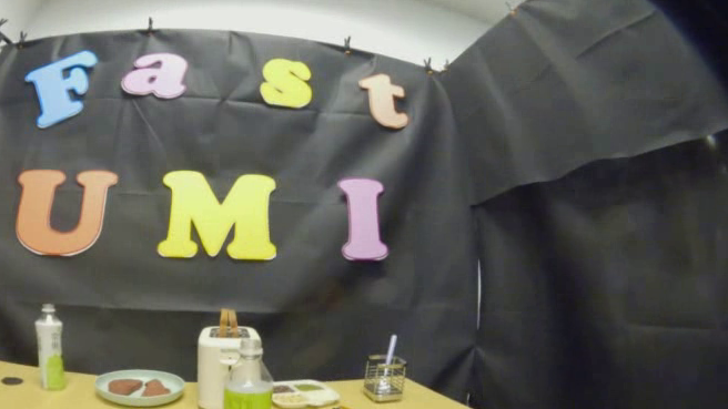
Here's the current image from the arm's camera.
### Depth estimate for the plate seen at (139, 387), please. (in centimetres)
53.8

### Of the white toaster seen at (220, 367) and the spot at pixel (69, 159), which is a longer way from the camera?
spot at pixel (69, 159)

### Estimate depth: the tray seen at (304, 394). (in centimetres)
62.7

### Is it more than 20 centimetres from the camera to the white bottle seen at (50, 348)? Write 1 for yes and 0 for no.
1

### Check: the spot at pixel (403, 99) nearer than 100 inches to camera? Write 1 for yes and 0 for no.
1

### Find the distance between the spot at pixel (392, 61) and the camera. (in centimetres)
136.6

